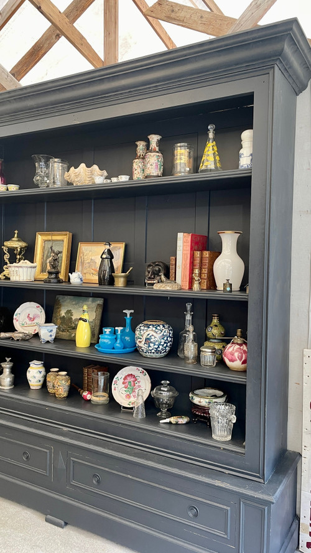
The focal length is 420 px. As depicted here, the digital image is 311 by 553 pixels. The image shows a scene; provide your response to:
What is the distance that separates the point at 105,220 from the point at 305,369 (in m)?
1.40

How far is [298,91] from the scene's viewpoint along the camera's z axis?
196cm

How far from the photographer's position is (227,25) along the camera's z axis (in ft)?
7.34

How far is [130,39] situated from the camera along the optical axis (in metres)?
2.93

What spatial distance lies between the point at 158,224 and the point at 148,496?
53.5 inches

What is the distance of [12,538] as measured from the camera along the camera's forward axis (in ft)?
6.55

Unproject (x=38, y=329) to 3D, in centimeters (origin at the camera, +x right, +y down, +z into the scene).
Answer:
(-75, 34, 268)

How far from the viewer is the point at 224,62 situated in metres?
1.73

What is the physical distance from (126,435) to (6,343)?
973 mm

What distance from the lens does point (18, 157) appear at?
9.48 feet

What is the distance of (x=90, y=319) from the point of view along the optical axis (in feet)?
8.35

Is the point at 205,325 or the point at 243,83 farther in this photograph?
the point at 205,325

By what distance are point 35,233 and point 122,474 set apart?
164 centimetres

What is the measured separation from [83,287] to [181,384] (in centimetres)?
75

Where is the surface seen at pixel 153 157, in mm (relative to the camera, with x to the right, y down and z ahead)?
(-8, -605, 2115)

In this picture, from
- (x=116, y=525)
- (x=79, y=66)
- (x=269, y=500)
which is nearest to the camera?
(x=269, y=500)

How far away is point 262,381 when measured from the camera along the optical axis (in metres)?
1.70

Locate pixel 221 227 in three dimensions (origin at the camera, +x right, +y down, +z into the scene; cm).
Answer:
(34, -25, 215)

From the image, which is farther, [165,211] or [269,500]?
[165,211]

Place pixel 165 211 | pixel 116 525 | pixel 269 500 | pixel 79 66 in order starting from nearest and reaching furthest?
pixel 269 500 → pixel 116 525 → pixel 165 211 → pixel 79 66

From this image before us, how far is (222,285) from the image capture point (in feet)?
6.43

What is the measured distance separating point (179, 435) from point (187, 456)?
0.09 meters

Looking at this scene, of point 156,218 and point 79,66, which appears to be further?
point 79,66
